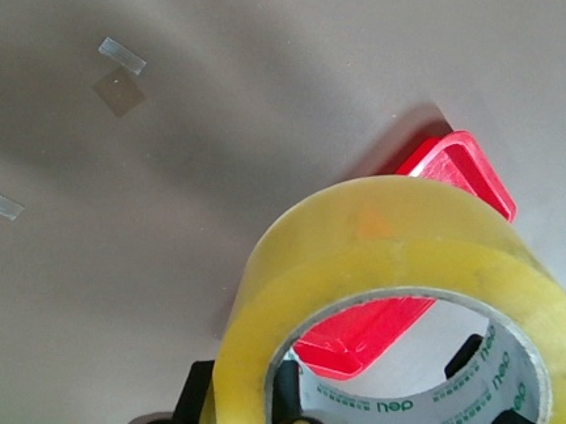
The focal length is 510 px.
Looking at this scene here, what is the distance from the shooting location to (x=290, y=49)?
38.2 cm

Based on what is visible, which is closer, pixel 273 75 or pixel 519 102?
pixel 273 75

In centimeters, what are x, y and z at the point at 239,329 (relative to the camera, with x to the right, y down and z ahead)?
(-1.2, 3.1, 13.6)

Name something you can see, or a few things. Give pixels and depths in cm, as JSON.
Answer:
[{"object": "tray", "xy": [457, 159], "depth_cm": 56.2}, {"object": "tape", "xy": [405, 258], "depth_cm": 12.5}]

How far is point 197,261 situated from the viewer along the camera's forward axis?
472 mm

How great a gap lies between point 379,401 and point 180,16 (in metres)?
0.259

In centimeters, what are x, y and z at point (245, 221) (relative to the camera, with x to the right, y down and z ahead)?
(-3.5, 0.9, 47.1)

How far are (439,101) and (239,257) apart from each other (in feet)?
0.830

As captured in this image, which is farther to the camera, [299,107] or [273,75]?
[299,107]

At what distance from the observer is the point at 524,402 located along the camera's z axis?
5.84 inches

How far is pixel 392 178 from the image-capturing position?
157 mm

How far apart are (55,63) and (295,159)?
0.218 meters

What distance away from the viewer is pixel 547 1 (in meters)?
0.497

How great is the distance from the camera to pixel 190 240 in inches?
17.79

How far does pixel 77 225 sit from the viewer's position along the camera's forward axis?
1.260ft

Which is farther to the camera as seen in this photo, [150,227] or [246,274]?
[150,227]

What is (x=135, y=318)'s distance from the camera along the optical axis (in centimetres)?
47.8

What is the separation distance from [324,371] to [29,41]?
1.664 ft
